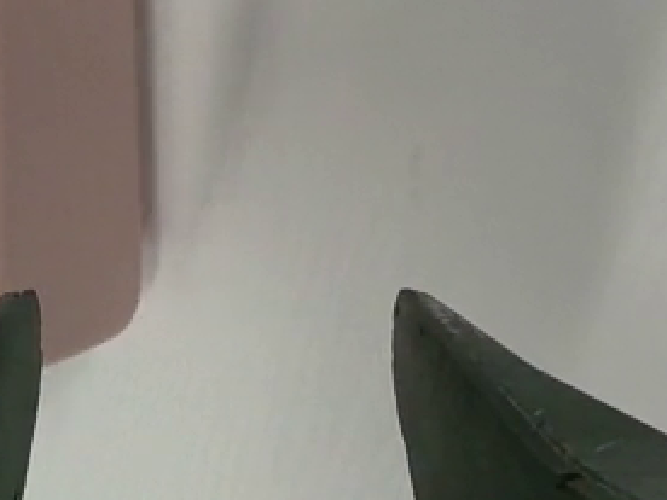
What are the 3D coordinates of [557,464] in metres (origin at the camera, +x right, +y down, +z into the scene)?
(0.019, 0.018, 0.085)

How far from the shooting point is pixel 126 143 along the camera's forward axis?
0.27m

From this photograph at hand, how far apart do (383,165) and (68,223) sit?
0.09 metres

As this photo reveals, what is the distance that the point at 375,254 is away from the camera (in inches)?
10.55

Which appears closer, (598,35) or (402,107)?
(598,35)

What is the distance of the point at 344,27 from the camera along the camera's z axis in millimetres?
263

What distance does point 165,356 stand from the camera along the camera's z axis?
299mm

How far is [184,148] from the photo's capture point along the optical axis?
0.939 ft

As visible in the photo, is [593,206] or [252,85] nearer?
[593,206]

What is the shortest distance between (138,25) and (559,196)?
0.14 m

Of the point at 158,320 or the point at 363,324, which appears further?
the point at 158,320

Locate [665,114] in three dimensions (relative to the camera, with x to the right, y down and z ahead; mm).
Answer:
(79, -33, 236)

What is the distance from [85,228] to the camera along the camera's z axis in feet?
0.82

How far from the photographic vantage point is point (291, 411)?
28.5 cm

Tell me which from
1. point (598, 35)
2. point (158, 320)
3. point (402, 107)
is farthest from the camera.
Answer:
point (158, 320)

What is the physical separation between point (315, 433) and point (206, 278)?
0.06 m

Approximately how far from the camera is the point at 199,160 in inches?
11.22

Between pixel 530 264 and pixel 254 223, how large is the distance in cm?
8.0

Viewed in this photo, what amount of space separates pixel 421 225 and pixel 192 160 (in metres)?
0.07

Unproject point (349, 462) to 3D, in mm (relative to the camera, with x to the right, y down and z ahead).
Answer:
(4, 61, 279)

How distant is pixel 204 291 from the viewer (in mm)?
290

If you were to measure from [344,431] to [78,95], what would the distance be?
122 millimetres

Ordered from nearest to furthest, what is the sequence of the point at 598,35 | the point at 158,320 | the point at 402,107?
the point at 598,35 → the point at 402,107 → the point at 158,320
